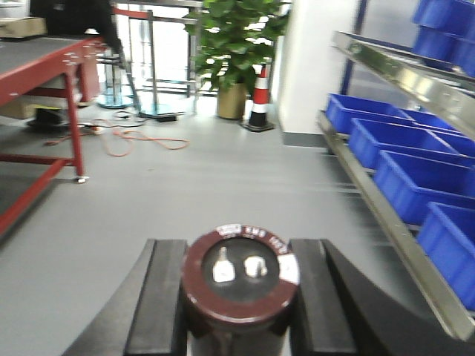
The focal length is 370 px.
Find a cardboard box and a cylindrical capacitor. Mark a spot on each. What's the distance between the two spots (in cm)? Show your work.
Cardboard box: at (13, 27), depth ≈ 185.0 cm
Cylindrical capacitor: at (240, 278), depth ≈ 9.8 cm
Gap across the image ≈ 133.5 cm
Depth gap = 185.0 - 9.8 = 175.2 cm
Straight-line distance = sqrt(gap across the image^2 + depth gap^2) = sqrt(133.5^2 + 175.2^2) = 220.3 cm
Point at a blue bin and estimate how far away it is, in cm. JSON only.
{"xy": [396, 170], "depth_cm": 151.4}
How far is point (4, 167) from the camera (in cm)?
219.3
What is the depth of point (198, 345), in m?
0.099
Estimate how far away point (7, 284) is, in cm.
146.1
